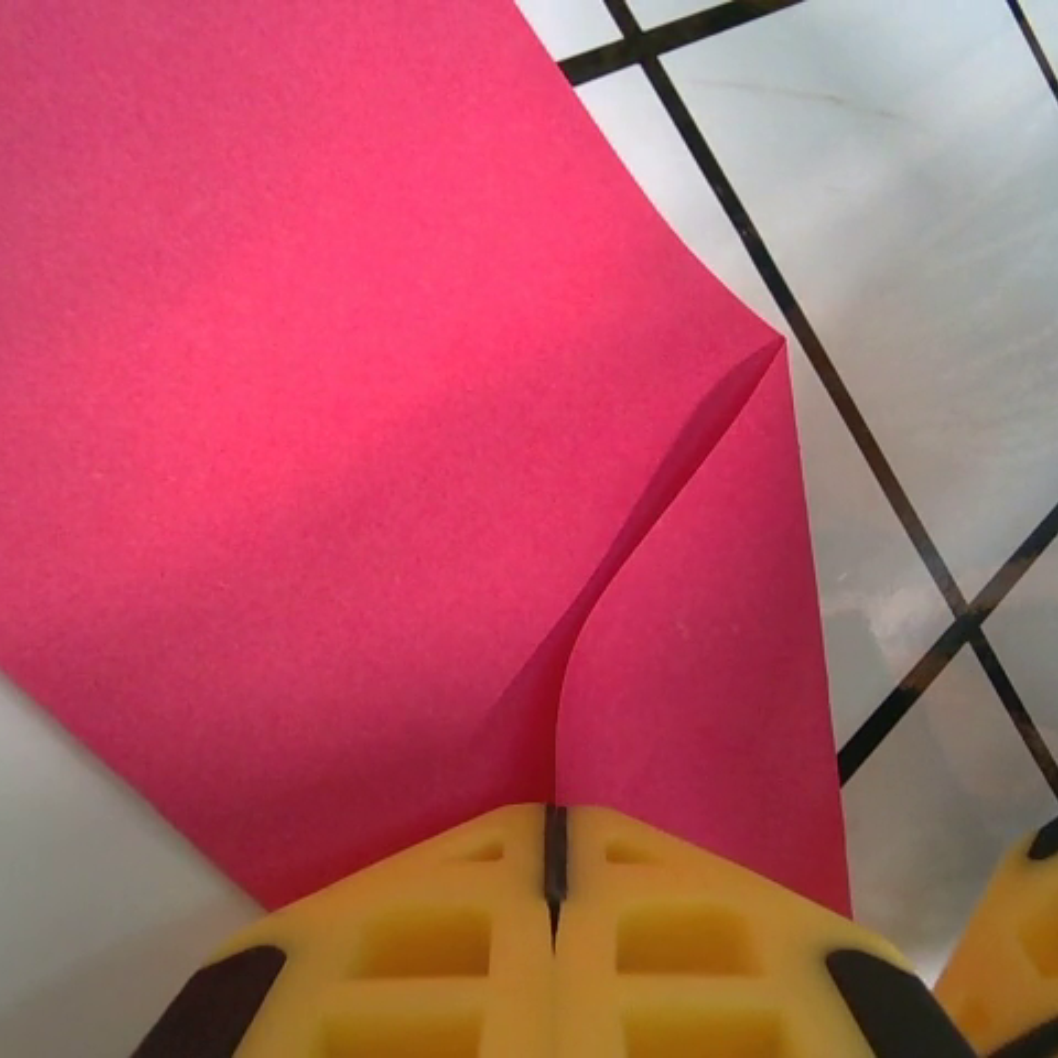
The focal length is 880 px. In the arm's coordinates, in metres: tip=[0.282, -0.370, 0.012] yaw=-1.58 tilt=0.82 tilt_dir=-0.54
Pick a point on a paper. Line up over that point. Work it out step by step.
Paper: at (283, 400)
Spot straight below the gripper: (537, 847)
Offset right in the picture ~ -0.031 m
Offset up in the picture ~ 0.048 m
Picture right, in the arm's axes = (cos(yaw), sin(yaw)) = (cos(-1.58), sin(-1.58)) = (-0.009, -1.000)
Picture up, in the arm's axes = (-sin(yaw), cos(yaw)) = (1.000, -0.009)
Move = offset right * picture right + offset up * picture up = -0.031 * (-0.009, -1.000) + 0.048 * (1.000, -0.009) = (0.048, 0.031) m
New position = tip + move = (0.282, -0.370) + (0.048, 0.031) = (0.330, -0.339) m
Distance to move = sqrt(0.048**2 + 0.031**2) = 0.057 m
Already lined up (within 0.02 m)? 0.057 >= 0.02, so no
